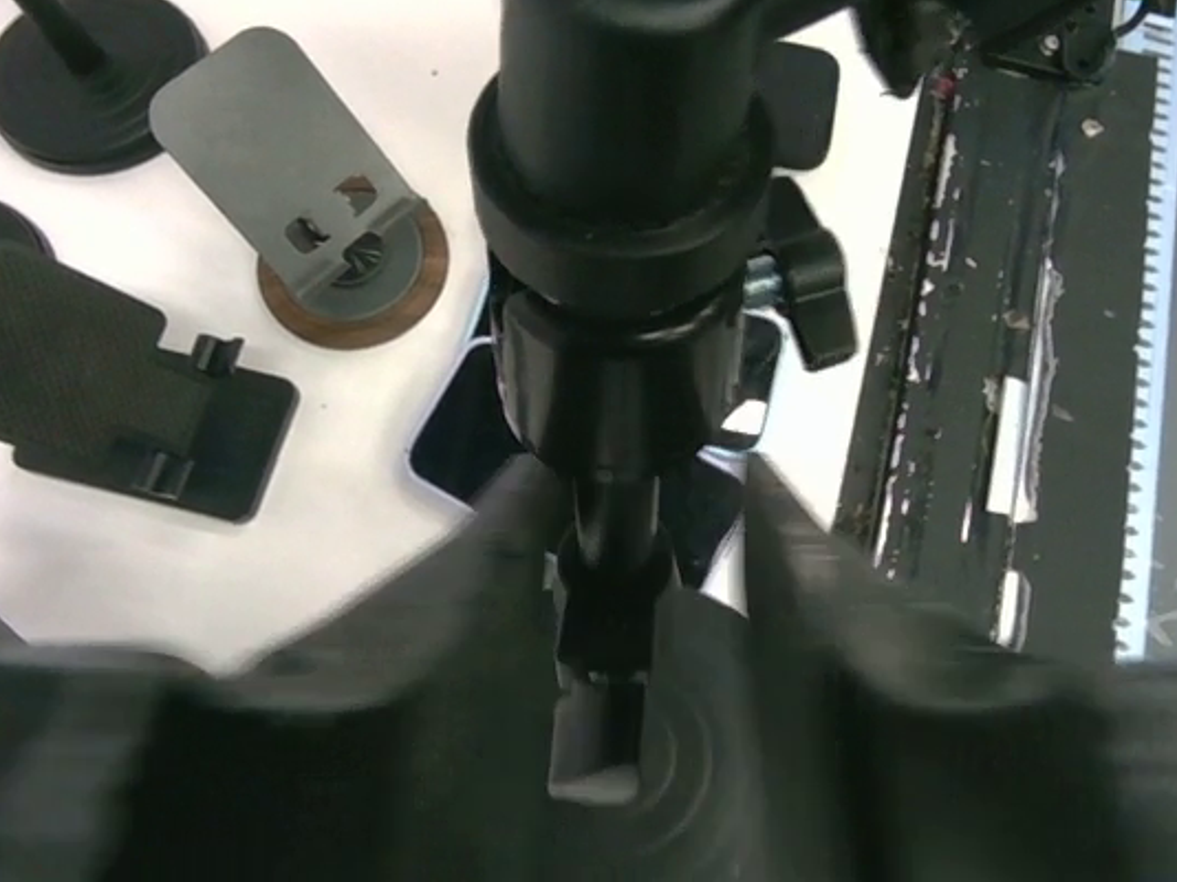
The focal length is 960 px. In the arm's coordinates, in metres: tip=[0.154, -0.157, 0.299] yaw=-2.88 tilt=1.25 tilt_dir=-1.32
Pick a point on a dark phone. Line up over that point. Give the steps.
Dark phone: at (463, 450)
Spot straight below the gripper: (643, 474)
Gap right in the picture ≈ -0.081 m
Gap up in the picture ≈ 0.080 m
Picture right, in the arm's axes = (cos(yaw), sin(yaw)) = (cos(-2.88), sin(-2.88)) = (-0.966, -0.259)
Picture up, in the arm's axes = (-sin(yaw), cos(yaw)) = (0.259, -0.966)
Move = gap right · picture right + gap up · picture up = -0.081 · (-0.966, -0.259) + 0.080 · (0.259, -0.966) = (0.099, -0.056) m
New position = tip + move = (0.154, -0.157) + (0.099, -0.056) = (0.253, -0.213) m
Distance to move = √(0.099² + (-0.056)²) = 0.114 m
Already lined up (within 0.02 m)? 0.114 ≥ 0.02, so no
